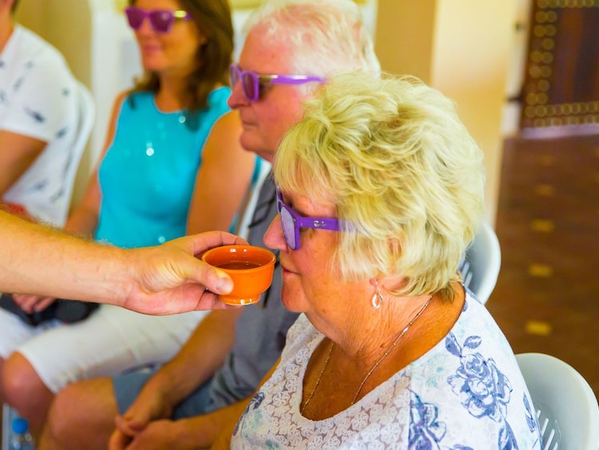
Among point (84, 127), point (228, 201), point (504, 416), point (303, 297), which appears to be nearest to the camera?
point (504, 416)

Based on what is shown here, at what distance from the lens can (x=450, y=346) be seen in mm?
1274

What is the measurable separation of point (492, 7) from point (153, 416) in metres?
2.61

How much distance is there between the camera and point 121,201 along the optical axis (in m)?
2.59

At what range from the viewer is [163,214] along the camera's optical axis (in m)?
2.55

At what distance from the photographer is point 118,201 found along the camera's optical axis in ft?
8.52

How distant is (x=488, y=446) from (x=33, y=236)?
2.98ft

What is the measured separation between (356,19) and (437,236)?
3.01ft

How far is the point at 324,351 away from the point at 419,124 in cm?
52

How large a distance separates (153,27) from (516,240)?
3.56 m

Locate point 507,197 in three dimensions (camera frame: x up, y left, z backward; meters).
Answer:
(0.23, -1.70, -6.40)

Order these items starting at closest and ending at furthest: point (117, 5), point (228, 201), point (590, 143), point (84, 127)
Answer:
point (228, 201), point (84, 127), point (117, 5), point (590, 143)

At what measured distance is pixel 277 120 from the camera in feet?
6.69

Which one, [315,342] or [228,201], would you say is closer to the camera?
[315,342]

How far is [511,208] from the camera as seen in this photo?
609 centimetres

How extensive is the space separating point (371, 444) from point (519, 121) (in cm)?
786

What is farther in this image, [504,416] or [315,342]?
[315,342]

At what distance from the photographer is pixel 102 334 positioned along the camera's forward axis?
2.28 metres

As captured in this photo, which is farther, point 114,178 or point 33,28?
point 33,28

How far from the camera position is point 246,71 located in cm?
208

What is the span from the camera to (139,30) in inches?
102

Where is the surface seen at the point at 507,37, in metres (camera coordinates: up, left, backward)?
(0.90, -1.00, -3.80)

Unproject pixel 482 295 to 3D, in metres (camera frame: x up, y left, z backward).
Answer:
(-0.15, -0.38, -1.65)
